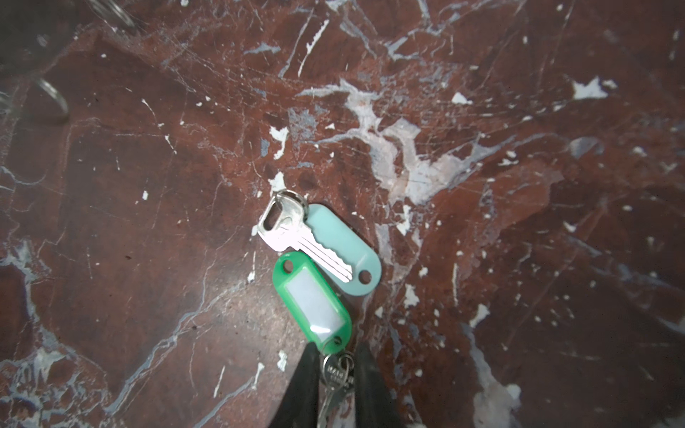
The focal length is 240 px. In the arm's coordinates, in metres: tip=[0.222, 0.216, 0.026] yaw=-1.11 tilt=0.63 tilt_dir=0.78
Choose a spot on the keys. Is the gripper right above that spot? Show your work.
Keys: pixel (296, 237)
Spot straight below the gripper: (337, 340)
Offset right in the picture ≈ -0.021 m
Offset up in the picture ≈ 0.044 m
Picture right, in the arm's axes = (cos(yaw), sin(yaw)) = (cos(-1.11), sin(-1.11)) = (0.445, -0.896)
Picture up, in the arm's axes = (-sin(yaw), cos(yaw)) = (0.896, 0.445)
Move = offset right * picture right + offset up * picture up = -0.021 * (0.445, -0.896) + 0.044 * (0.896, 0.445) = (0.030, 0.038) m
Target = tip + move = (0.222, 0.216) + (0.030, 0.038) = (0.252, 0.254) m
Distance to move = sqrt(0.030^2 + 0.038^2) = 0.048 m
Lined up (within 0.02 m)? 0.048 >= 0.02, so no
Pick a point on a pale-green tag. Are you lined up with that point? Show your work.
Pale-green tag: pixel (344, 248)
Spot straight below the gripper: (337, 340)
Offset right in the picture ≈ 0.003 m
Offset up in the picture ≈ 0.038 m
Picture right, in the arm's axes = (cos(yaw), sin(yaw)) = (cos(-1.11), sin(-1.11)) = (0.445, -0.896)
Picture up, in the arm's axes = (-sin(yaw), cos(yaw)) = (0.896, 0.445)
Move = offset right * picture right + offset up * picture up = 0.003 * (0.445, -0.896) + 0.038 * (0.896, 0.445) = (0.035, 0.014) m
Target = tip + move = (0.222, 0.216) + (0.035, 0.014) = (0.257, 0.230) m
Distance to move = sqrt(0.035^2 + 0.014^2) = 0.038 m
Lined up (within 0.02 m)? 0.038 >= 0.02, so no
